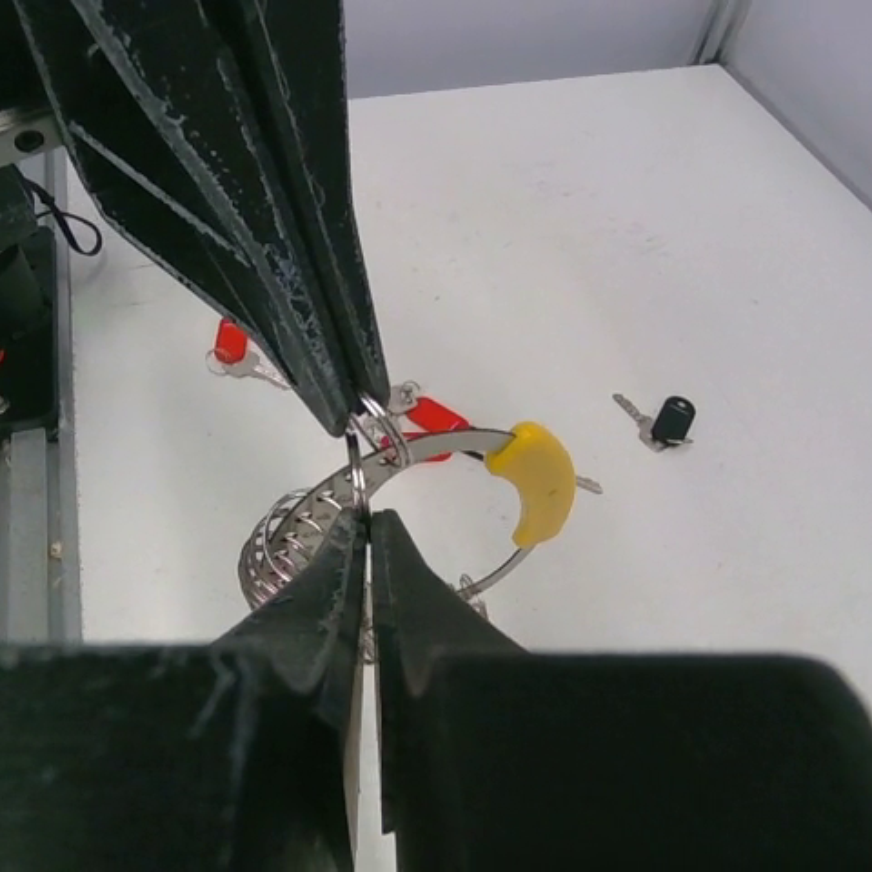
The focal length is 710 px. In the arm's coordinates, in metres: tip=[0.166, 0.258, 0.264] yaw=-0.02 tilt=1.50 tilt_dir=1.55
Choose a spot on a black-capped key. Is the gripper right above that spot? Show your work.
Black-capped key: at (667, 420)
Where the gripper would land: (351, 767)
Offset right in the picture ~ 0.210 m
Offset up in the picture ~ 0.220 m
Picture right, in the arm's axes = (cos(yaw), sin(yaw)) = (cos(-0.02), sin(-0.02)) = (1.000, -0.020)
Picture up, in the arm's axes = (-sin(yaw), cos(yaw)) = (0.020, 1.000)
Move = offset right * picture right + offset up * picture up = 0.210 * (1.000, -0.020) + 0.220 * (0.020, 1.000) = (0.214, 0.216) m
New position = tip + move = (0.166, 0.258) + (0.214, 0.216) = (0.380, 0.474) m
Length of the move = sqrt(0.214**2 + 0.216**2) = 0.304 m
Lined up (within 0.02 m)? 0.304 >= 0.02, so no
